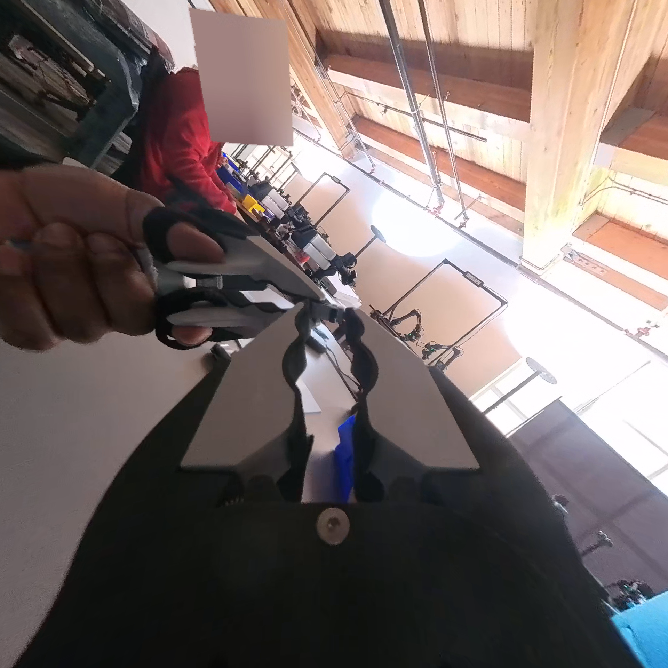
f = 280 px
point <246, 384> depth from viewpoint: 3.4 in
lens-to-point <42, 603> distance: 4.9 in
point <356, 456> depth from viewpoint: 13.8 in
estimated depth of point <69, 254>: 5.1 in
